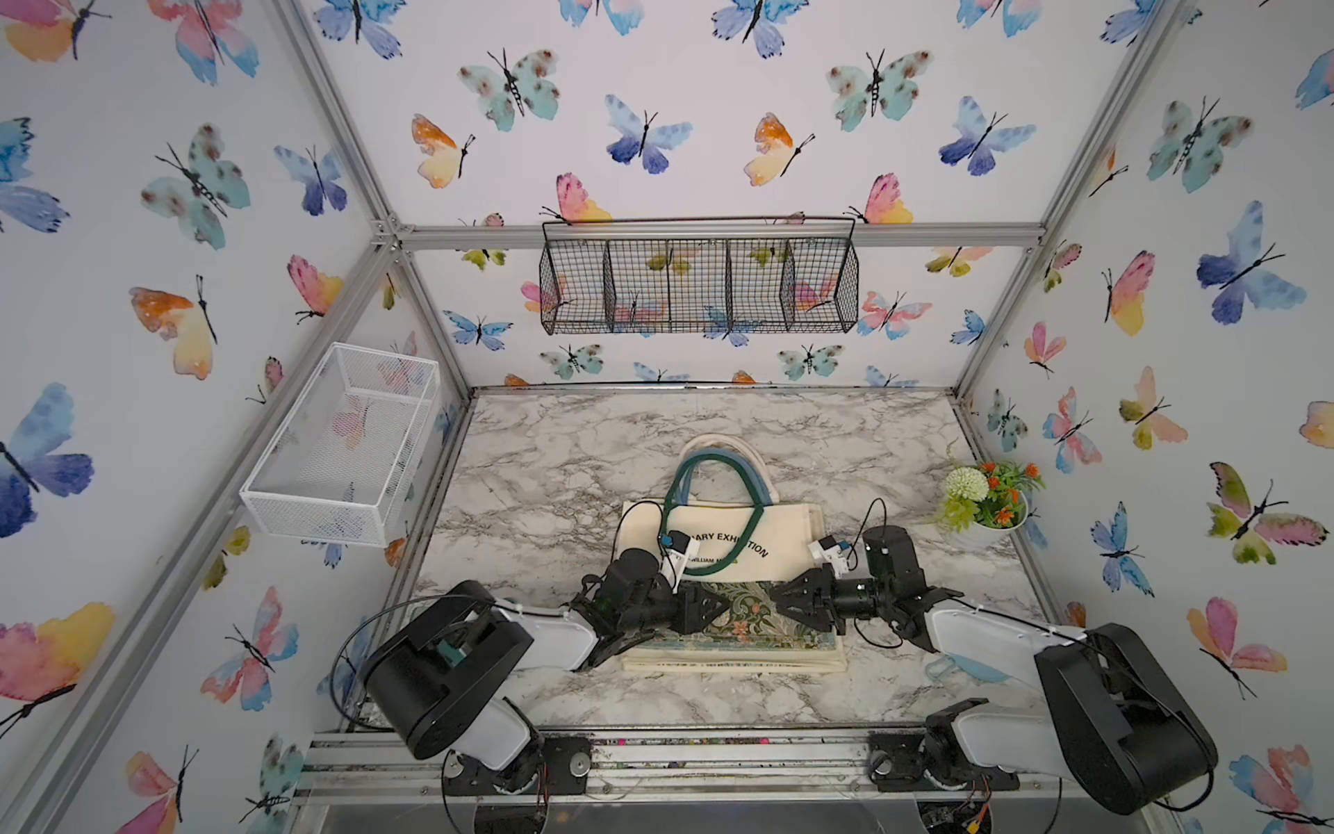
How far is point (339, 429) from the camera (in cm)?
78.0
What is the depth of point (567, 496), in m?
1.05
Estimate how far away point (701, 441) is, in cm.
112.6
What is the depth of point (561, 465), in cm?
110.6
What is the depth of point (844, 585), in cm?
77.4
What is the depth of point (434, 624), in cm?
47.9
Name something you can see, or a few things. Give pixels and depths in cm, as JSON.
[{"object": "blue handled canvas tote bag", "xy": [687, 480], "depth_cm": 103.6}]
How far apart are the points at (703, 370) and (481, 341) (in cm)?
50.9
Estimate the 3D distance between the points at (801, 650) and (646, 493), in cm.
41.5
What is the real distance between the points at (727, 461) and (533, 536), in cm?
40.5
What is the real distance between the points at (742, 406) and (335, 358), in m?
0.79
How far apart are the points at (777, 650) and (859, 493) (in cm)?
37.3
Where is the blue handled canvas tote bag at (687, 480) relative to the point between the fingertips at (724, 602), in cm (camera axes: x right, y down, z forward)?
-6.0, -18.2, 19.0
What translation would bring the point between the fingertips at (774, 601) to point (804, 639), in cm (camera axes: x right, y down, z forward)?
4.6, 5.5, -1.2
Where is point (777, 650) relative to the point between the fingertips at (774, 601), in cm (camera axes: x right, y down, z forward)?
0.9, 8.5, 1.9
